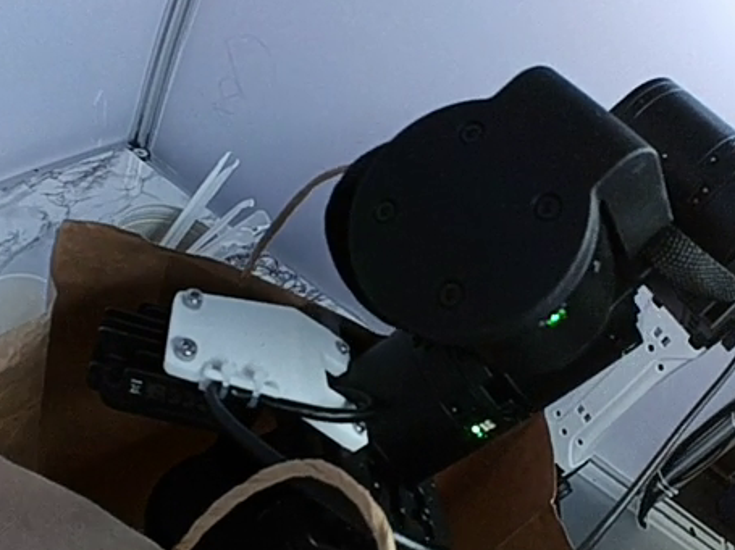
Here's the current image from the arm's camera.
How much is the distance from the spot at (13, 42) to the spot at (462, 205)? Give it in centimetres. 70 centimetres.
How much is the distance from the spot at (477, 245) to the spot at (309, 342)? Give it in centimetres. 10 centimetres.
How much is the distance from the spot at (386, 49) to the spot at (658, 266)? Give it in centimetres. 60 centimetres.
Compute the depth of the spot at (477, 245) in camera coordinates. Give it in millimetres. 110 millimetres.
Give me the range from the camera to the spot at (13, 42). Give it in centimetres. 55 centimetres.
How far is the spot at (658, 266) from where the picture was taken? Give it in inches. 5 inches.
